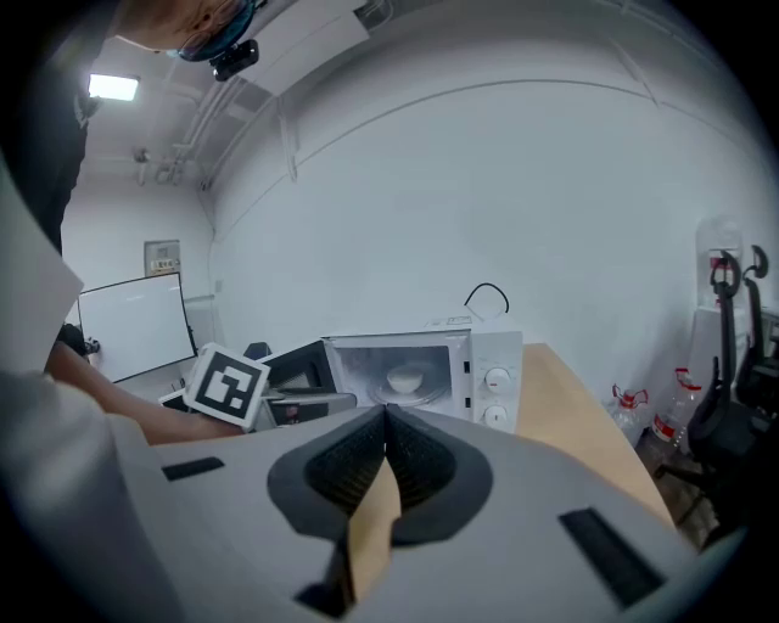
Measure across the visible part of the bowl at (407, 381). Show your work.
Real size ≈ 8.8 cm
Opposite edges: (390, 384), (422, 374)
Apparent size = √((422 - 390)² + (384 - 374)²) = 34 px
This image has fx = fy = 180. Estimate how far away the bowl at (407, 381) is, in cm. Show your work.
Distance from the camera = focal length · real size / apparent size = 180 · 8.8 / 34 = 46.6 cm
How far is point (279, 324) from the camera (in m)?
1.330
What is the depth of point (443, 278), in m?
0.811
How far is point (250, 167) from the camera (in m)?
1.215
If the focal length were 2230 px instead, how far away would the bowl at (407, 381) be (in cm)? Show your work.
Distance from the camera = focal length · real size / apparent size = 2230 · 8.8 / 34 = 577.2 cm
